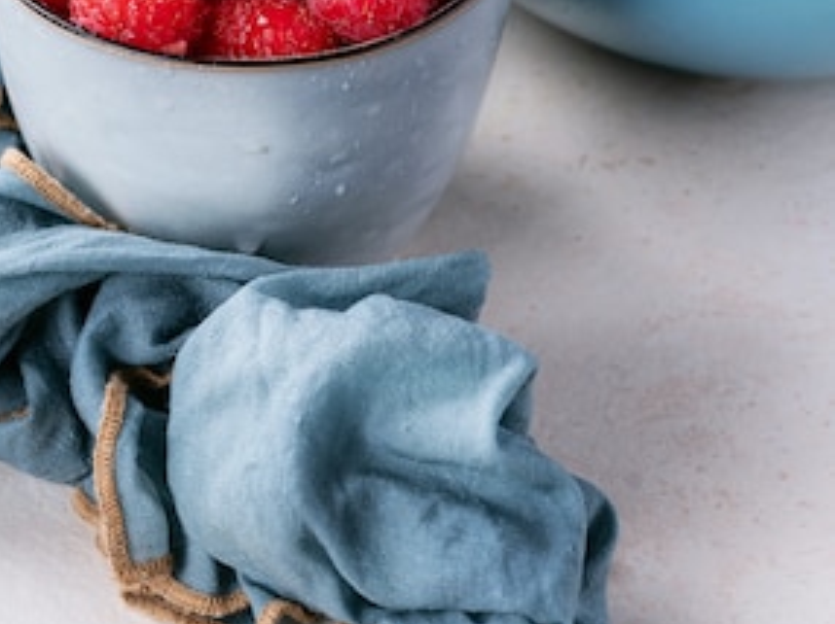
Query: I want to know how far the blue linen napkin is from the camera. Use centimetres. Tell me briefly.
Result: 61.4 cm, roughly.
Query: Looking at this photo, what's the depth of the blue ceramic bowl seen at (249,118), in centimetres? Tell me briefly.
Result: I'd say 61.5 cm.
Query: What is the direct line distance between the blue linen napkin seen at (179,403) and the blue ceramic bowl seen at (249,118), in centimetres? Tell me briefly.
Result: I'd say 5.1 cm.
